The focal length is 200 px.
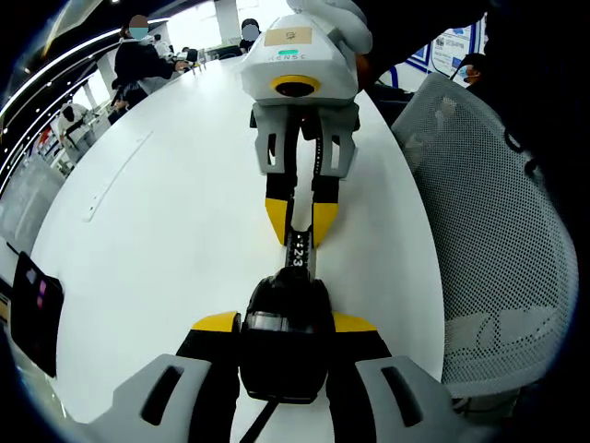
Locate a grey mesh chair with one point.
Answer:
[498, 232]

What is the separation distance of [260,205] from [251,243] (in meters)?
0.050

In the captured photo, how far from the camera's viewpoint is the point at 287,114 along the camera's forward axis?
143 mm

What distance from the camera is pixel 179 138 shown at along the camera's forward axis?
348 millimetres

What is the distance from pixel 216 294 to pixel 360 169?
0.790 ft

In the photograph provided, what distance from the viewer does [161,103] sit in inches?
22.86

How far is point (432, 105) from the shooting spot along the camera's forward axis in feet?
0.691

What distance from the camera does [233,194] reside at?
9.51 inches

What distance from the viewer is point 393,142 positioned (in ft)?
0.960

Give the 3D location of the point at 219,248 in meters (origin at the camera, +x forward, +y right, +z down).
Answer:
(0.200, -0.076, 0.026)

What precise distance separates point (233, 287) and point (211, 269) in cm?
3.2

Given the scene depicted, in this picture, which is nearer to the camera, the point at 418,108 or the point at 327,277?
the point at 327,277

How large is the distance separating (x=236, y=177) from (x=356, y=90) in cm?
20.0

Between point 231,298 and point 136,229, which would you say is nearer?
point 231,298

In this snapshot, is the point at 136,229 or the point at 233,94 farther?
the point at 233,94

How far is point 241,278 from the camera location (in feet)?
0.597

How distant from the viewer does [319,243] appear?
19.9 cm

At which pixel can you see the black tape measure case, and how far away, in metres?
[287, 337], 0.073 metres

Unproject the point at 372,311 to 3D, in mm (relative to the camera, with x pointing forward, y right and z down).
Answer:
(159, 77, 81)
